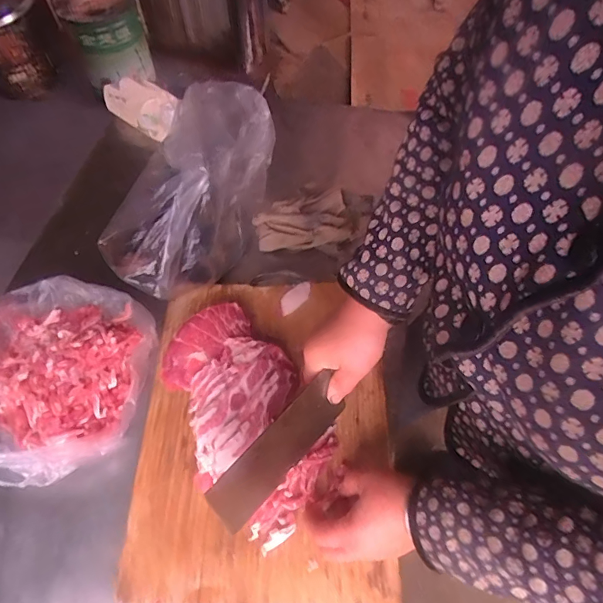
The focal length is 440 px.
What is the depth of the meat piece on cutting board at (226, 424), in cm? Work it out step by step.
Edge pixels: (175, 334), (294, 530)
True size ≈ 27.8 cm
Apparent size = sqrt((294 - 175)^2 + (530 - 334)^2) = 229 px
Depth = focal length * true size / apparent size = 440 * 27.8 / 229 = 53.4 cm
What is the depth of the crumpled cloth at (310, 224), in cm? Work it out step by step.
Edge pixels: (256, 233), (350, 213)
True size ≈ 15.5 cm
Apparent size = sqrt((350 - 256)^2 + (233 - 213)^2) = 96 px
Depth = focal length * true size / apparent size = 440 * 15.5 / 96 = 71.0 cm
